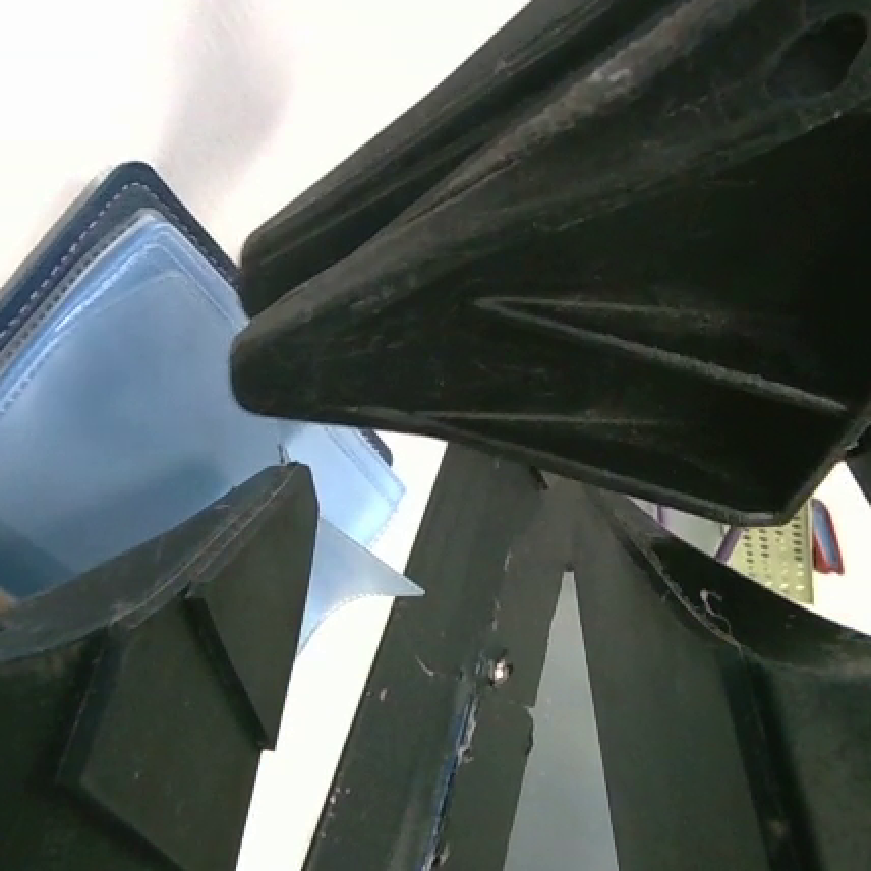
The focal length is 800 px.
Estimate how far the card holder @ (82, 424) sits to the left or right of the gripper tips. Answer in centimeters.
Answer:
Left: 6.5 cm.
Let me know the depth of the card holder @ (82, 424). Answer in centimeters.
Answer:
About 14.4 cm.
